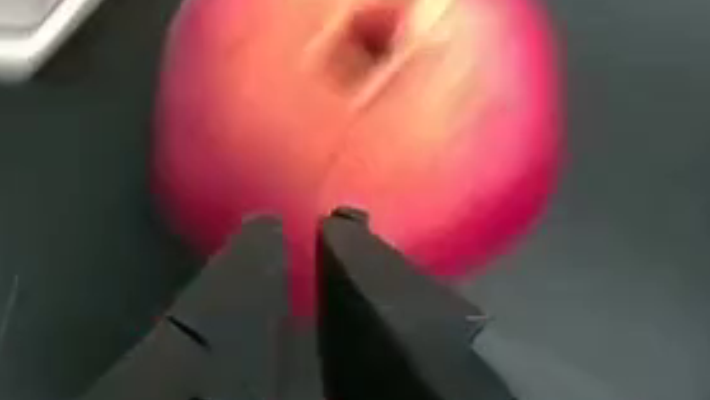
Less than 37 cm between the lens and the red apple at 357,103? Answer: yep
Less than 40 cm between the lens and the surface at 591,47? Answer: yep
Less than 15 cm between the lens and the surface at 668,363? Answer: nope
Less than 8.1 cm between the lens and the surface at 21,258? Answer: nope
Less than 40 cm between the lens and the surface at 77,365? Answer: yep
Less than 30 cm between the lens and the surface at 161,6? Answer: yep
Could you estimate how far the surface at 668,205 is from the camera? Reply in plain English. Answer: 22.2 cm, roughly.
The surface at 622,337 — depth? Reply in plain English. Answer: Around 21.5 cm.
